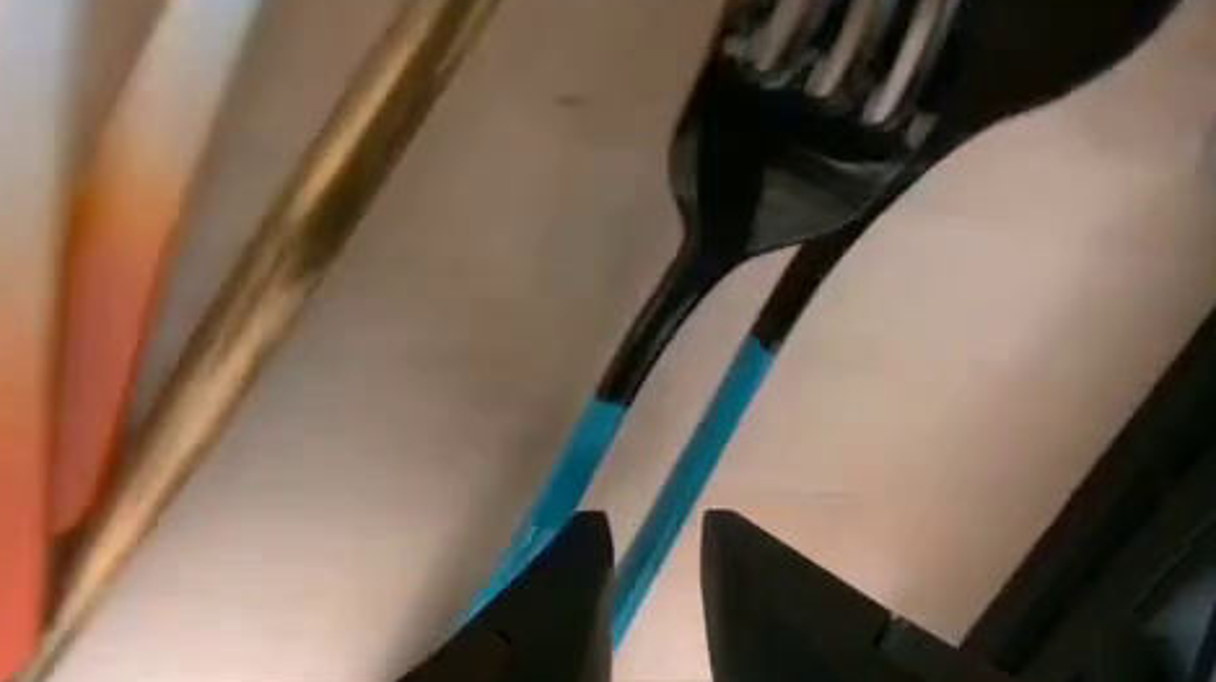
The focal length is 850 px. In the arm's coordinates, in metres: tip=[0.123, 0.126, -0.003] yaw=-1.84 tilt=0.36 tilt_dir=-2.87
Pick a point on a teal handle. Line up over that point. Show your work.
Teal handle: at (753, 364)
Going straight down, the gripper lands at: (649, 483)
Error right in the picture ≈ 0.012 m
Error up in the picture ≈ 0.019 m
Picture right, in the arm's axes = (cos(yaw), sin(yaw)) = (cos(-1.84), sin(-1.84)) = (-0.266, -0.964)
Picture up, in the arm's axes = (-sin(yaw), cos(yaw)) = (0.964, -0.266)
Move = error right * picture right + error up * picture up = 0.012 * (-0.266, -0.964) + 0.019 * (0.964, -0.266) = (0.015, -0.017) m
New position = tip + move = (0.123, 0.126) + (0.015, -0.017) = (0.138, 0.109) m
Distance to move = sqrt(0.015^2 + (-0.017)^2) = 0.023 m
Lined up before the move (within 0.02 m)? 0.023 >= 0.02, so no
